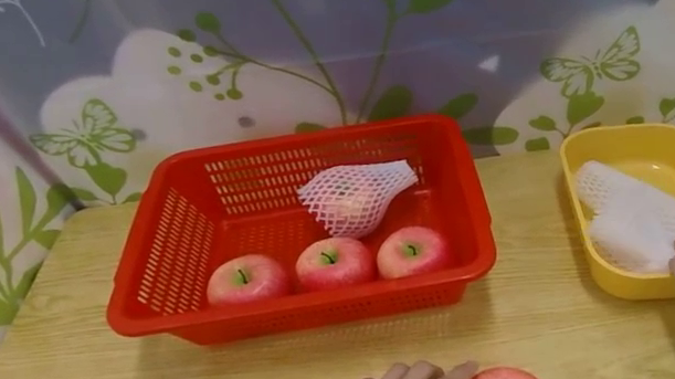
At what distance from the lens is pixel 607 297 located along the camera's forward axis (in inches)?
20.33

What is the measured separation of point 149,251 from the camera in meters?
0.595

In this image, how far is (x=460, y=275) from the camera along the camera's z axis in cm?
48.1

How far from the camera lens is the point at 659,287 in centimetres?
45.7

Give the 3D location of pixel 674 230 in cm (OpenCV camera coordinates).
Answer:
(34.6, 4.6, 51.9)

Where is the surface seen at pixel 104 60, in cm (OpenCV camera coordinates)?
(-24.9, -15.7, 68.6)

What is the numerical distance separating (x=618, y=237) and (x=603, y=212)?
0.043 metres

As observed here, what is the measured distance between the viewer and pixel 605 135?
610 millimetres

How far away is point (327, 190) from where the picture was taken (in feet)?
2.050

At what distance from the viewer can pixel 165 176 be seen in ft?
2.193

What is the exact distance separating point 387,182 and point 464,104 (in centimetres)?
14.7

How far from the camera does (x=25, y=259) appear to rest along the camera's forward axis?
2.411 ft

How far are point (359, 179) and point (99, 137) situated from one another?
0.334 m

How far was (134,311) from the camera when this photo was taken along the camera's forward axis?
20.86 inches

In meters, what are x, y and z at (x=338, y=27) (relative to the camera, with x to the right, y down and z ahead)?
(0.003, -0.186, 0.599)
